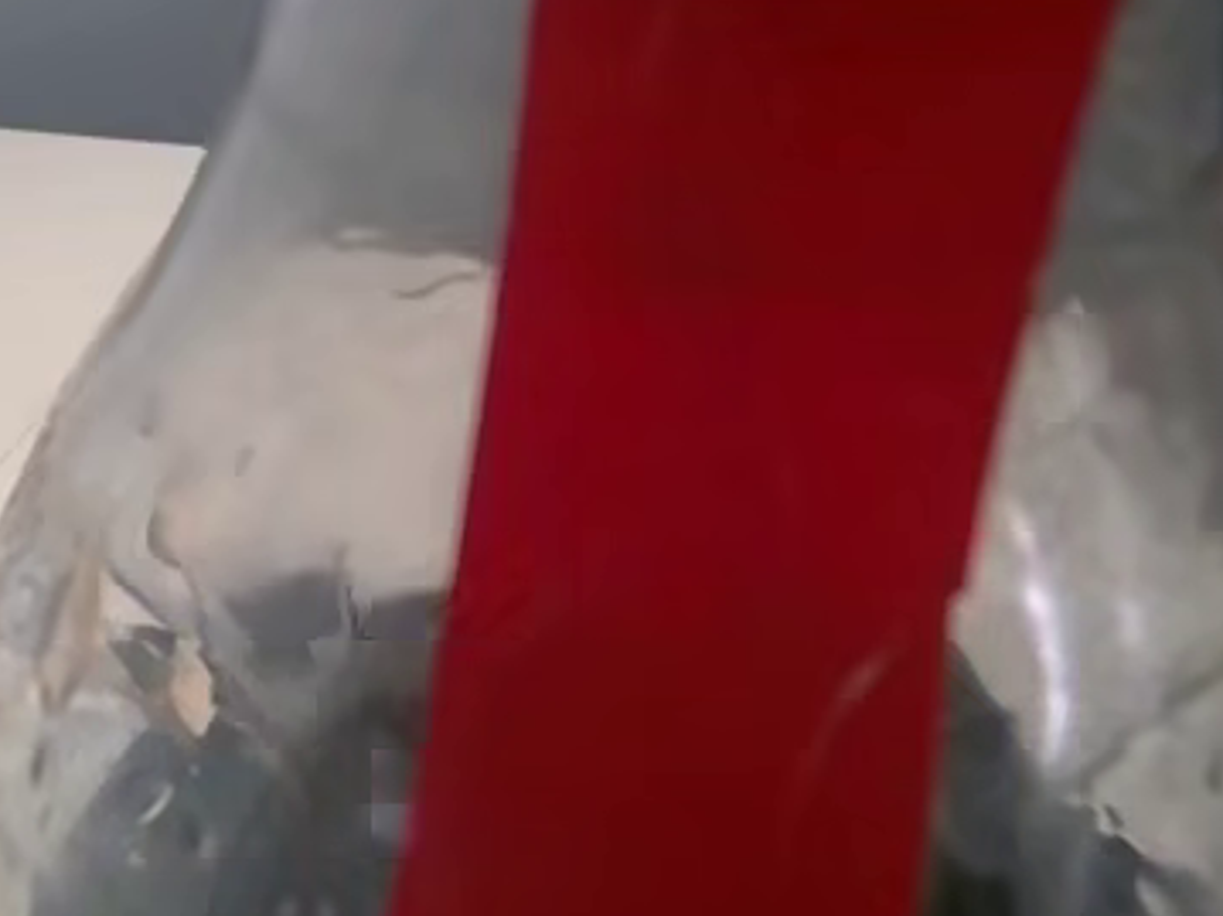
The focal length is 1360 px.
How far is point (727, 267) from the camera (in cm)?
5.4
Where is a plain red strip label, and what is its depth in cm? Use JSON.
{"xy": [802, 100], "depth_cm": 5.3}
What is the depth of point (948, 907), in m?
0.059
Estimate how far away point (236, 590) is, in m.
0.069
